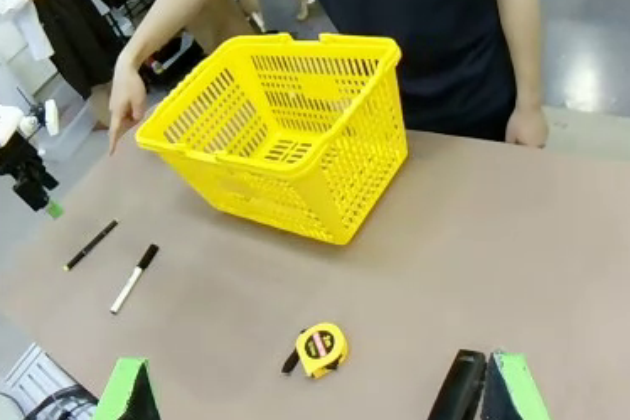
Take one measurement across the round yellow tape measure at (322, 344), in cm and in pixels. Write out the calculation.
Actual size ≈ 6.8 cm
Edges: (308, 374), (333, 324)
Apparent size = √((333 − 308)² + (374 − 324)²) = 56 px
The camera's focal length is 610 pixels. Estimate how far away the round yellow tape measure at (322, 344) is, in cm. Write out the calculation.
Distance from the camera = focal length × actual size / apparent size = 610 × 6.8 / 56 = 74.1 cm
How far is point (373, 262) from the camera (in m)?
0.793
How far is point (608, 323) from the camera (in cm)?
59.6
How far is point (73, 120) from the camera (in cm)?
339.9
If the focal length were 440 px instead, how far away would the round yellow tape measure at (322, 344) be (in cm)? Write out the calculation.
Distance from the camera = focal length × actual size / apparent size = 440 × 6.8 / 56 = 53.4 cm
